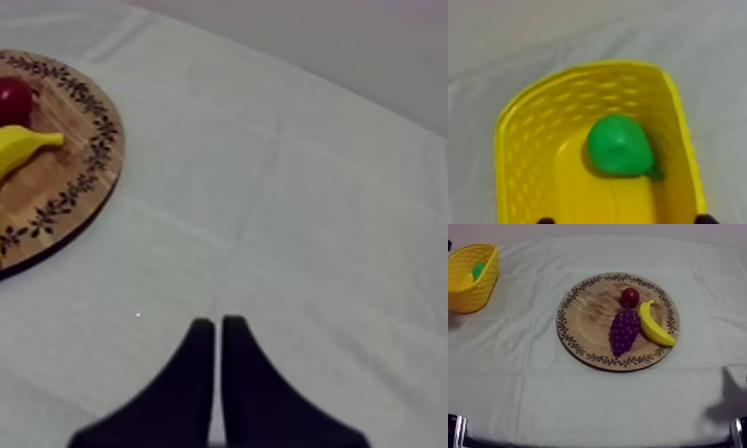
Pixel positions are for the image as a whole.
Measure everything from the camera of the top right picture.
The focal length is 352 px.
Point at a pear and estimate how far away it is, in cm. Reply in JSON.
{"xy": [619, 145], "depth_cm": 39.8}
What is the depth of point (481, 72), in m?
0.562
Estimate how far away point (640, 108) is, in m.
0.426
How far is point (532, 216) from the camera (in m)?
0.386
